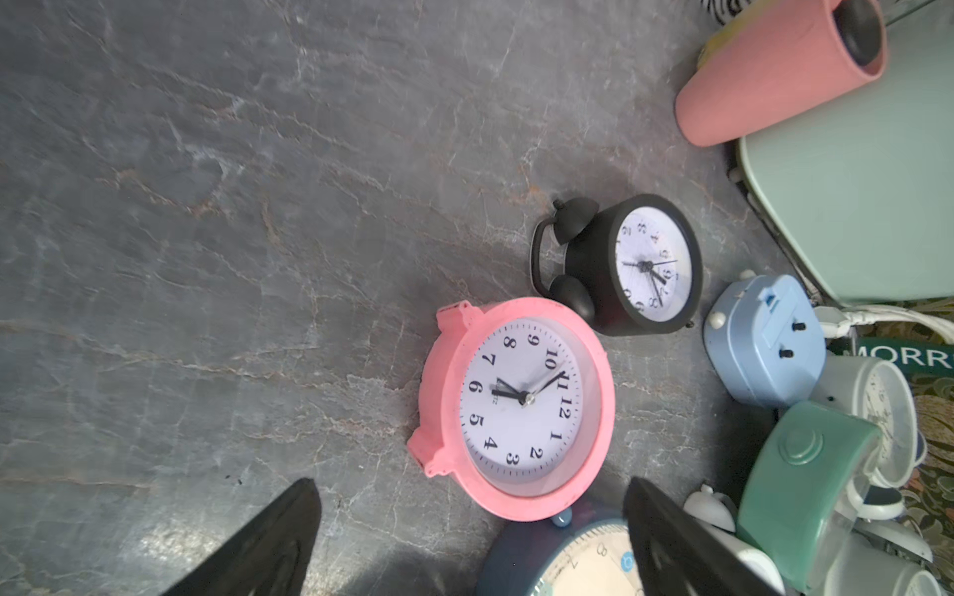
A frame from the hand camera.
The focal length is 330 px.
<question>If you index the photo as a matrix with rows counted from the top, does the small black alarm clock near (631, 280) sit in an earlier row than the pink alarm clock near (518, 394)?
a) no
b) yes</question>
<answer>b)</answer>
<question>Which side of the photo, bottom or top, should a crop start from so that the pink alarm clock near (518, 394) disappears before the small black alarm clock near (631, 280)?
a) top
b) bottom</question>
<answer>b)</answer>
